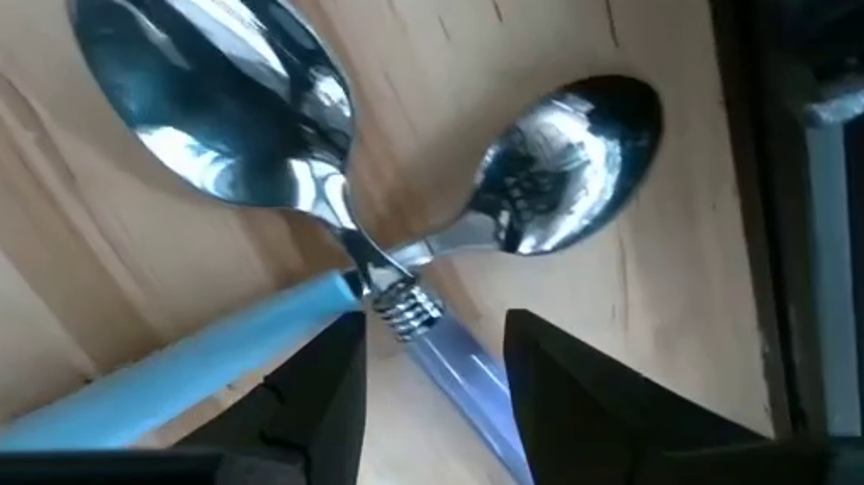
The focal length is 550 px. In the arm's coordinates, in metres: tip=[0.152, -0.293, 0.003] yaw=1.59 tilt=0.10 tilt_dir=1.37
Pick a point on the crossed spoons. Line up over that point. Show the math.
Crossed spoons: at (338, 189)
Spot straight below the gripper: (436, 320)
Gap right in the image ~ -0.018 m
Gap up in the image ~ 0.029 m
Image right, in the arm's axes = (cos(yaw), sin(yaw)) = (cos(1.59), sin(1.59)) = (-0.019, 1.000)
Image up, in the arm's axes = (-sin(yaw), cos(yaw)) = (-1.000, -0.019)
Move = gap right * image right + gap up * image up = -0.018 * (-0.019, 1.000) + 0.029 * (-1.000, -0.019) = (-0.029, -0.019) m
Goal = tip + move = (0.152, -0.293) + (-0.029, -0.019) = (0.123, -0.312) m
Length of the move = sqrt((-0.029)**2 + (-0.019)**2) = 0.035 m
Lined up to begin with (within 0.02 m)? 0.035 >= 0.02, so no
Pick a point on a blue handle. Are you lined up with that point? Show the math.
Blue handle: at (192, 365)
Spot straight below the gripper: (436, 320)
Gap right in the image ~ -0.049 m
Gap up in the image ~ -0.007 m
Image right, in the arm's axes = (cos(yaw), sin(yaw)) = (cos(1.59), sin(1.59)) = (-0.019, 1.000)
Image up, in the arm's axes = (-sin(yaw), cos(yaw)) = (-1.000, -0.019)
Move = gap right * image right + gap up * image up = -0.049 * (-0.019, 1.000) + (-0.007) * (-1.000, -0.019) = (0.008, -0.049) m
Goal = tip + move = (0.152, -0.293) + (0.008, -0.049) = (0.160, -0.342) m
Length of the move = sqrt(0.008**2 + (-0.049)**2) = 0.050 m
Lined up (within 0.02 m)? 0.050 >= 0.02, so no
